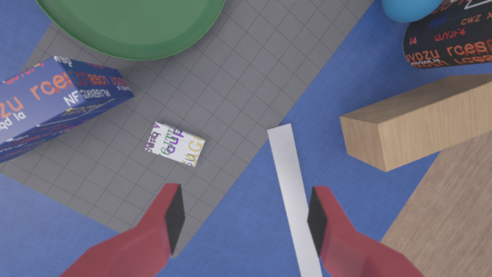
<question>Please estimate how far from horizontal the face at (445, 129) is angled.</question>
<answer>0°.</answer>
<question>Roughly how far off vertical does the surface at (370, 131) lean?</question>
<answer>0°.</answer>
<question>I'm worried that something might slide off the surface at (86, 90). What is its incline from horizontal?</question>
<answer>90°.</answer>
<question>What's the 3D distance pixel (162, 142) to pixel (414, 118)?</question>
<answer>0.262m.</answer>
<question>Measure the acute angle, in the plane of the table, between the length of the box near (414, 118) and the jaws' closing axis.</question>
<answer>19°.</answer>
